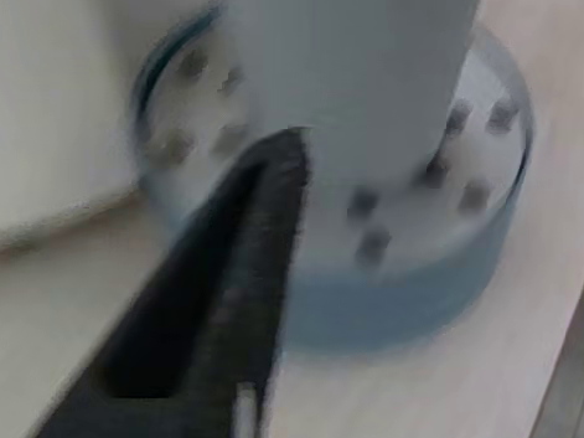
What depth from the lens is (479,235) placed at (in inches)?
8.98

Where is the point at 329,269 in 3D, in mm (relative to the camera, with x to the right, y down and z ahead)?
(11, 13, 218)

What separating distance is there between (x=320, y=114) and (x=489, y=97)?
7.7 cm

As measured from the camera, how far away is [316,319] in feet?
0.77

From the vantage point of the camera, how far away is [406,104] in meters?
0.21

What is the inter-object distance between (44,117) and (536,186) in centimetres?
16.8

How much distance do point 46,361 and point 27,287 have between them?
0.092 feet

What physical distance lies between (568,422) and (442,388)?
2.709ft

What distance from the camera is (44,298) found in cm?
27.3

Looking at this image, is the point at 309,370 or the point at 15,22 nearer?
the point at 15,22

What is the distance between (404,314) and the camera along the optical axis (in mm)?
237

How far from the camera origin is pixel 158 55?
0.854ft

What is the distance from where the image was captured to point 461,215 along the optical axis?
227mm

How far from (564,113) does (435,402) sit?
0.454 ft

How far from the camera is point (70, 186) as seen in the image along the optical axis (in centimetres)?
25.7

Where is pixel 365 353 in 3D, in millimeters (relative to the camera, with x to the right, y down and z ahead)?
(23, 41, 251)

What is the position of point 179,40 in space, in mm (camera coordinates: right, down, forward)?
(-34, -57, 267)

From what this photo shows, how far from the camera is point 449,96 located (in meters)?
0.22

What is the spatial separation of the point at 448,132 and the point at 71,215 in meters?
0.12
